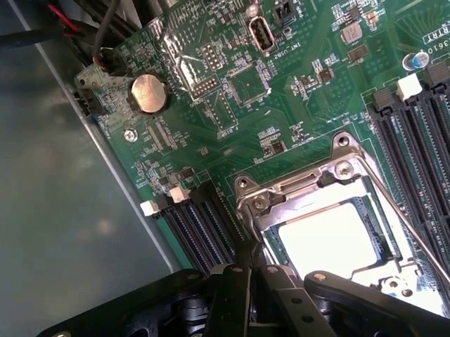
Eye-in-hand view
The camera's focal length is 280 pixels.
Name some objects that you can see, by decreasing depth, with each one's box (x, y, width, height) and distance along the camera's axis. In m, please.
1. black memory slot: [162, 209, 48, 64]; 0.168 m
2. silver screw: [124, 128, 14, 15]; 0.159 m
3. silver screw: [252, 197, 15, 14]; 0.149 m
4. green motherboard: [76, 0, 374, 210]; 0.137 m
5. silver screw: [335, 161, 19, 19]; 0.134 m
6. metal CPU socket bracket: [234, 132, 216, 161]; 0.134 m
7. silver screw: [245, 4, 14, 15]; 0.117 m
8. black cable: [93, 0, 27, 65]; 0.116 m
9. black cable: [0, 27, 64, 23]; 0.116 m

